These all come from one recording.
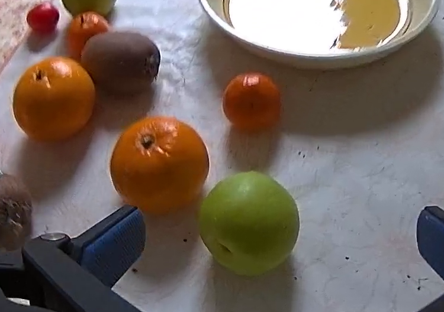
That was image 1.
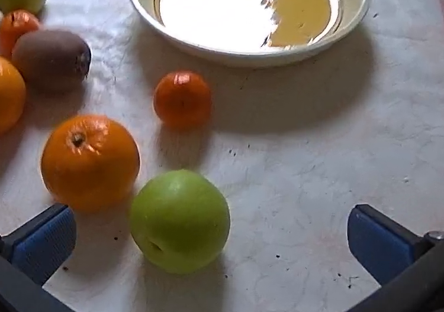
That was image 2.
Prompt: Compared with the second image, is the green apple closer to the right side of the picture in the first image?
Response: Yes.

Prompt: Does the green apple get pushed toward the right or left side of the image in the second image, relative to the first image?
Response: Left.

